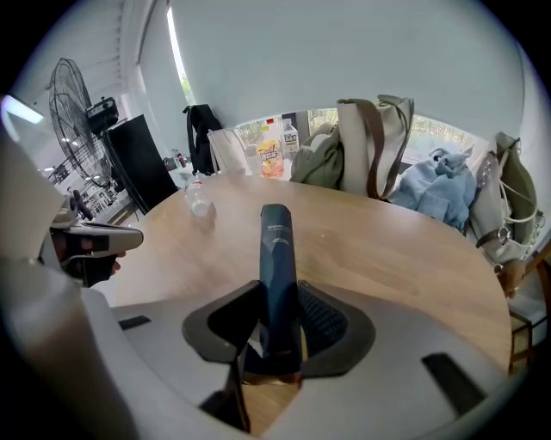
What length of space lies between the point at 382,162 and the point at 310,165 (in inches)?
7.40

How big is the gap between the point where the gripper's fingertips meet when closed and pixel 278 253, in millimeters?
26

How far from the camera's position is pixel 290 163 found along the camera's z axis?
483 millimetres

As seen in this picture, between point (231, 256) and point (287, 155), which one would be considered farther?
point (287, 155)

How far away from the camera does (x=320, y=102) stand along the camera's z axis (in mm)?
359

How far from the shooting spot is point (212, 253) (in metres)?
0.20

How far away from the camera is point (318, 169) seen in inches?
12.00

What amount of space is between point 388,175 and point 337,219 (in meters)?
0.28

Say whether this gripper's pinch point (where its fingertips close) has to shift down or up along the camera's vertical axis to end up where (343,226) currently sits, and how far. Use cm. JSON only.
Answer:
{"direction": "up", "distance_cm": 4.3}

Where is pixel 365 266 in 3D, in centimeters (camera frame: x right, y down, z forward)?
(10.5, 5.7, 13.5)

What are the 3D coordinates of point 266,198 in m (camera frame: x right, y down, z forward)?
(-0.026, -0.047, 0.290)

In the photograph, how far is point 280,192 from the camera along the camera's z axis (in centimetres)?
30.0

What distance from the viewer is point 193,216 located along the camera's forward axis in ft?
0.99

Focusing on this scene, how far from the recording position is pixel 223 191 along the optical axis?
37.4cm

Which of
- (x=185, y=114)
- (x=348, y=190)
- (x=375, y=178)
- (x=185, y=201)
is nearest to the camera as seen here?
(x=375, y=178)

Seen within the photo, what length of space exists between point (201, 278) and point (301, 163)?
0.34 m

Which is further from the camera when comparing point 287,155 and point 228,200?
point 287,155

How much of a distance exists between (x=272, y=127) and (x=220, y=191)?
12.25 inches

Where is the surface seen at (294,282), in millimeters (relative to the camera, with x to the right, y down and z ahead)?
(13, 51, 99)

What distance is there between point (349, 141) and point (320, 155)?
76 mm

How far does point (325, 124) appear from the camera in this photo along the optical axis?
39.6 cm

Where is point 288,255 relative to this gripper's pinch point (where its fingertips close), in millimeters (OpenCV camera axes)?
(16, -22, 2)

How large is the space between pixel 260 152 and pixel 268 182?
188 millimetres

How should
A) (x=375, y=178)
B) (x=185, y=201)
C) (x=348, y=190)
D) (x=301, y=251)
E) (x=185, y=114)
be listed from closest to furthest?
(x=301, y=251), (x=375, y=178), (x=348, y=190), (x=185, y=201), (x=185, y=114)

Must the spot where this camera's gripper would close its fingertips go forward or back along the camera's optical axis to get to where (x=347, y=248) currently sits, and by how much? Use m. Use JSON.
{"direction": "forward", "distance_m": 0.053}

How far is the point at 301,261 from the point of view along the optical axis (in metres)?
0.16
